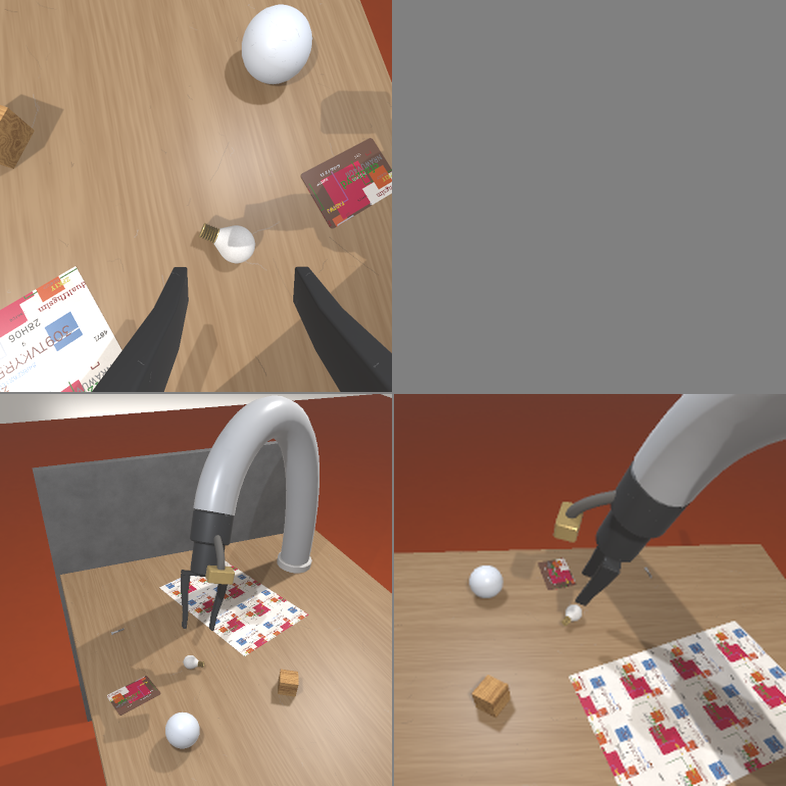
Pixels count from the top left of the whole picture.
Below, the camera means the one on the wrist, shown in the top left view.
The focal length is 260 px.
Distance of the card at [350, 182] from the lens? About 22.1 cm
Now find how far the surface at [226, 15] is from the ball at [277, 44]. About 9.3 cm
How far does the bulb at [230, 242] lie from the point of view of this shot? About 17.7 cm
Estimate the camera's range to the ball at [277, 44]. About 18.5 cm
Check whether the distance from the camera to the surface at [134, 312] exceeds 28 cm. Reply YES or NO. NO
